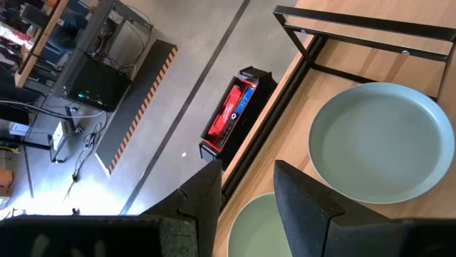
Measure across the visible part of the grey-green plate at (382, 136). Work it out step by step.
True size ≈ 18.4 cm
Edges: (381, 83), (381, 203)
Size in the image = 203 − 83 = 120 px
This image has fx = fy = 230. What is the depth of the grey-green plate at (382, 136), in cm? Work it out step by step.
Depth = focal length × true size ÷ size in the image = 230 × 18.4 ÷ 120 = 35.3 cm
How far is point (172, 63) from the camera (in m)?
2.369
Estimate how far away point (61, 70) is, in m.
2.505
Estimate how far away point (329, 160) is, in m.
0.393
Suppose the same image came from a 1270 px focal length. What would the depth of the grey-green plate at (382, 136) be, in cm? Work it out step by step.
Depth = focal length × true size ÷ size in the image = 1270 × 18.4 ÷ 120 = 194.7 cm
